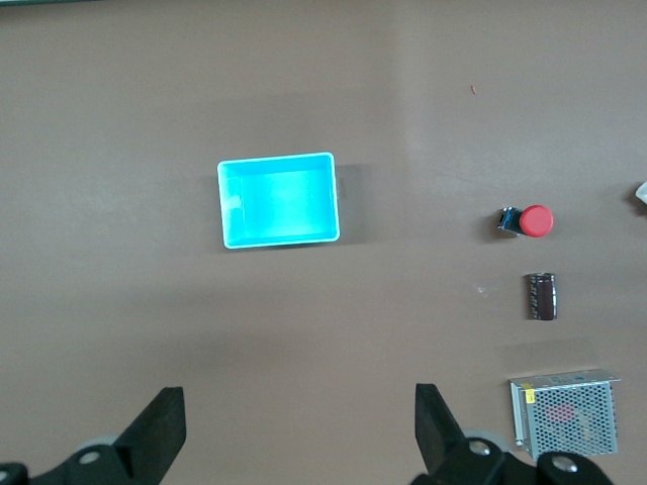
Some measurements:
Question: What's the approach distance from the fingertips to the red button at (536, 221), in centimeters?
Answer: 30.2 cm along the approach axis.

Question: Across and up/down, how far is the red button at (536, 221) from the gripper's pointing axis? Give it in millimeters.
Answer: The gripper should go 257 mm to the right and 66 mm up.

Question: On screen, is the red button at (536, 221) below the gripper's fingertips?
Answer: No.

